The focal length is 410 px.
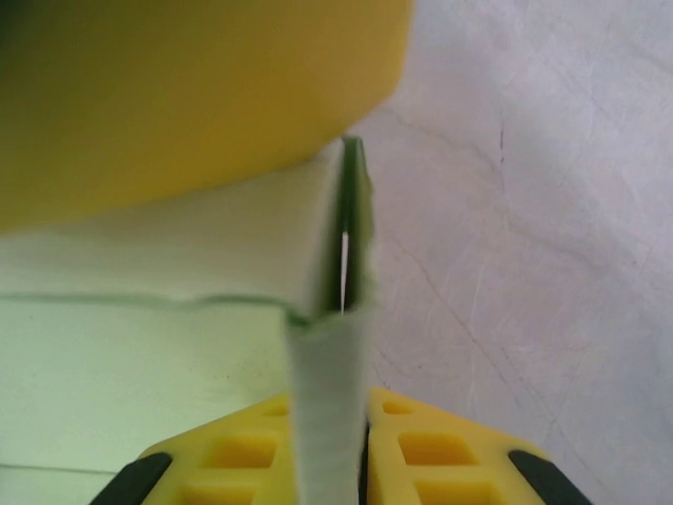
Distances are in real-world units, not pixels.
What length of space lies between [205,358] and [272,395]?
0.026 metres

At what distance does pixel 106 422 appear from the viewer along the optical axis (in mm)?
129

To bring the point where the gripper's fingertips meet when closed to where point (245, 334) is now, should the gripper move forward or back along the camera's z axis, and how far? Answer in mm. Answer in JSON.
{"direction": "forward", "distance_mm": 50}

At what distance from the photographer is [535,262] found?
16.4 cm

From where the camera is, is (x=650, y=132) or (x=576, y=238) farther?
(x=650, y=132)

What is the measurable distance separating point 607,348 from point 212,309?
0.479 ft

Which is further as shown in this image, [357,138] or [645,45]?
[645,45]

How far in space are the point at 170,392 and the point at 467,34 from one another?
0.697 feet

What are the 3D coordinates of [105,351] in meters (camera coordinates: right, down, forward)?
(-0.075, 0.033, 0.136)

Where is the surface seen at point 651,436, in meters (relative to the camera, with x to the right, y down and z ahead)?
(0.112, 0.063, 0.143)

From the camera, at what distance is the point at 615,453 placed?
0.139m

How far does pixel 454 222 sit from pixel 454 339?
1.87 inches

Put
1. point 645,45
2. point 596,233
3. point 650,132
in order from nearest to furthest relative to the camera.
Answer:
point 596,233 → point 650,132 → point 645,45

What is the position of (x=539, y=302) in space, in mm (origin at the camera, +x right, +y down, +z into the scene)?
(80, 19, 158)

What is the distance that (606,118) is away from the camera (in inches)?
7.73

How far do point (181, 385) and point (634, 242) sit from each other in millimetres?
187

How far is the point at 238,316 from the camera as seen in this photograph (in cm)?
14.5

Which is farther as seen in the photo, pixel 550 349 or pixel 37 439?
pixel 550 349

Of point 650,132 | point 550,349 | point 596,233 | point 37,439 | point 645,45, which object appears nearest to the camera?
point 37,439

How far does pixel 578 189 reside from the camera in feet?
0.588

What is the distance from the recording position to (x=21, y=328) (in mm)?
136

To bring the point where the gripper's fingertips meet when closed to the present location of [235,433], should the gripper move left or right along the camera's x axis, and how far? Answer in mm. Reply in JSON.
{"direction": "left", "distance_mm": 18}

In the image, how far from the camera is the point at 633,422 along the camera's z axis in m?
0.144

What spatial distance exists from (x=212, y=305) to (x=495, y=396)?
103 mm

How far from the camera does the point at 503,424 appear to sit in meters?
0.140

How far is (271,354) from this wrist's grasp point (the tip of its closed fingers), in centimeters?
5.3

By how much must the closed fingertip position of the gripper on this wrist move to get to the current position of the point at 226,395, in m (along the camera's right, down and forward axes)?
(-0.036, 0.011, 0.042)
